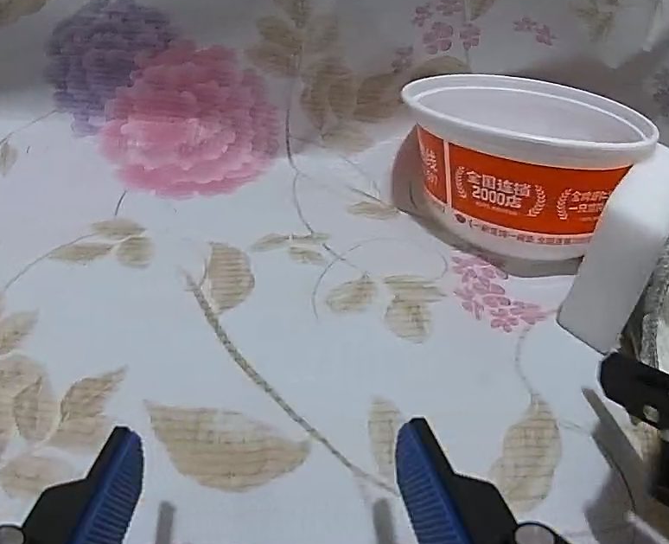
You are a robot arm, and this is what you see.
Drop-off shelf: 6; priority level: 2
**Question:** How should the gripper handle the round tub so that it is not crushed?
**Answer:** It should grasp the thin wall gently and keep the tub upright.

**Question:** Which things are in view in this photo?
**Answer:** A floral cloth, a round tub, a white object and gripper fingers.

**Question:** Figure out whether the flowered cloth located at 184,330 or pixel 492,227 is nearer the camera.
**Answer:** the flowered cloth located at 184,330

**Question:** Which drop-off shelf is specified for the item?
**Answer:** Shelf 6.

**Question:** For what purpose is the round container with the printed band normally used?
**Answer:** It is normally used for holding food.

